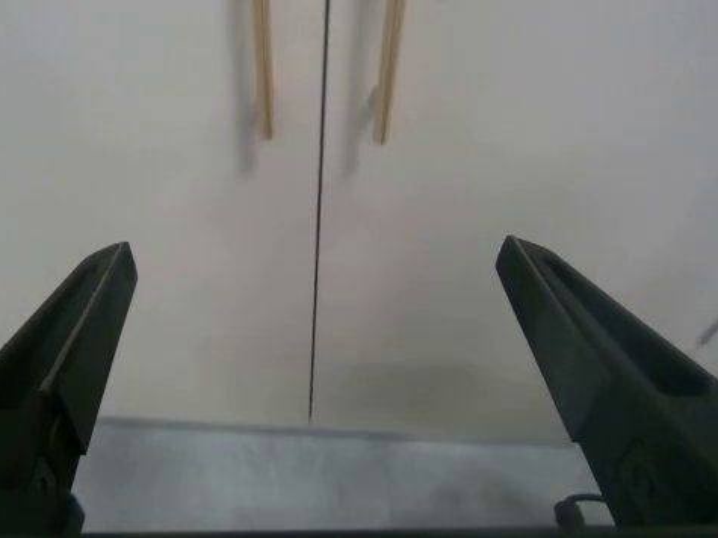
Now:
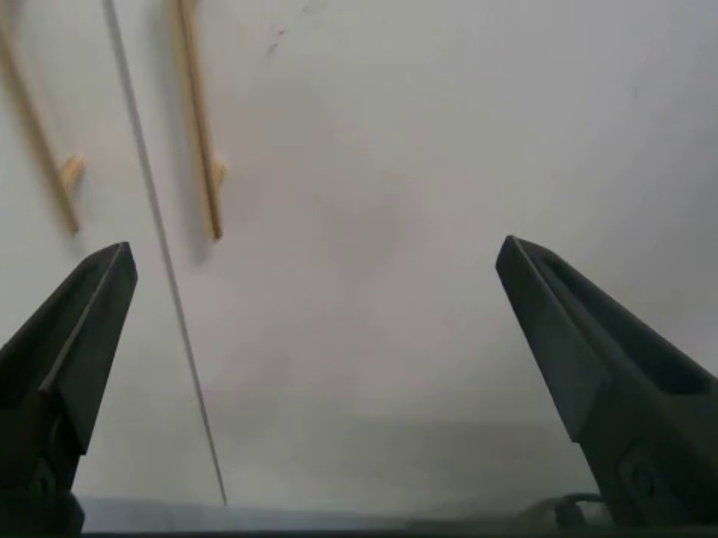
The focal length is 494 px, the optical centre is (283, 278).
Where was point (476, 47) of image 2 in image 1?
out of view
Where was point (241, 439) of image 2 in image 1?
[340, 340]
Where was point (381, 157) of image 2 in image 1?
[515, 66]
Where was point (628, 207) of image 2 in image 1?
[690, 108]
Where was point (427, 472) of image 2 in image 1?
[492, 374]
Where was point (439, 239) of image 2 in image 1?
[544, 137]
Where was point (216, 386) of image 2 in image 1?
[335, 283]
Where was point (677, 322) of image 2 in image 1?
[717, 213]
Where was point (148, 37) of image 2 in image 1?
out of view
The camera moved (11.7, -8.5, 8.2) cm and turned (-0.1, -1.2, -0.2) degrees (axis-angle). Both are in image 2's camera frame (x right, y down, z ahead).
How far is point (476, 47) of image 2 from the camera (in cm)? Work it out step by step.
Match in image 1: out of view, so can't triangulate
Depth by eye ≈ 20.8 cm
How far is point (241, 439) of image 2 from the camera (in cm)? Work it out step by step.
Match in image 1: (340, 340)
Lens distortion: small
With the camera's turn undone = (340, 340) rotated by (0.1, 1.2, 0.2) degrees = (350, 340)
Parallax in x = 350 - 241 = 109 px
Pixels from centre = 350 - 283 = 67 px
Depth = (focal length × move right - pixels from centre × move ahead) / parallax = (494 × 11.7 - 67 × 8.2) / 109 = (5779.8 - 549.4) / 109 = 5230.4 / 109 = 48.0 cm
